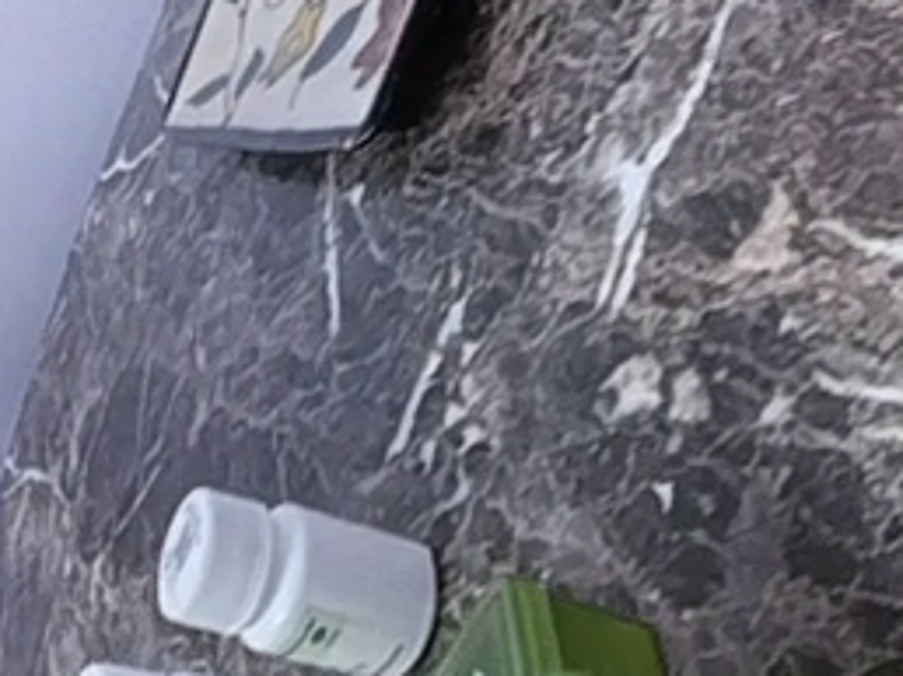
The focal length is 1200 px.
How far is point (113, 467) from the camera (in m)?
0.430
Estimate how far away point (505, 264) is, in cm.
25.0
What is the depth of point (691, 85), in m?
0.217
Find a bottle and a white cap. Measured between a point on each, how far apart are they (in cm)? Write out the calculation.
Bottle: pixel (334, 593), depth ≈ 22.0 cm
White cap: pixel (215, 565), depth ≈ 20.8 cm
Difference across the image ≈ 2.0 cm
Depth difference = 22.0 − 20.8 = 1.2 cm
Distance = √(difference across the image² + depth difference²) = √(2.0² + 1.2²) = 2.3 cm
